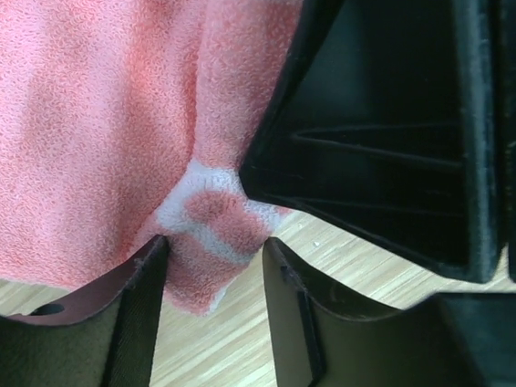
<question>To center the gripper on the salmon-pink terry towel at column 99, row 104, go left or right?
(1) left (2) right</question>
<answer>1</answer>
<question>Going 2 cm along the direction the fingers point: short of the salmon-pink terry towel still?
(1) No (2) Yes</question>
<answer>2</answer>
